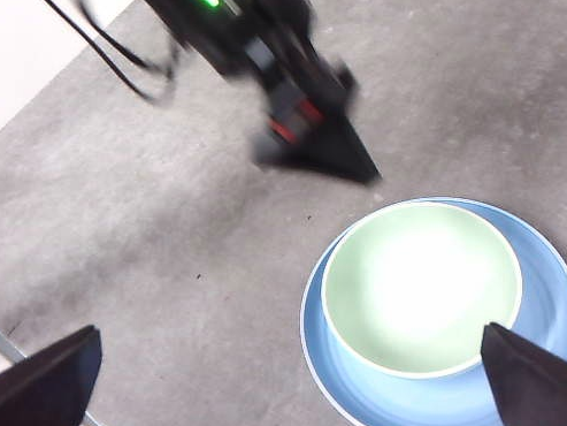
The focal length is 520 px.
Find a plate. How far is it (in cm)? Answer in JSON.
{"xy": [444, 413], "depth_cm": 35.9}
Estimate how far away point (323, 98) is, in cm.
30.4
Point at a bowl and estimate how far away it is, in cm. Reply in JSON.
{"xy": [418, 274], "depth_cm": 42.0}
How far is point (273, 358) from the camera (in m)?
0.428
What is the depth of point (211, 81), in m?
0.678
